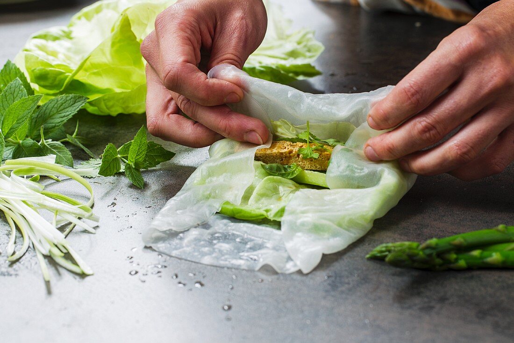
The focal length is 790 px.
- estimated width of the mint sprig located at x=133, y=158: 3.2 centimetres
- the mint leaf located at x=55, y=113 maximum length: 4.7 centimetres
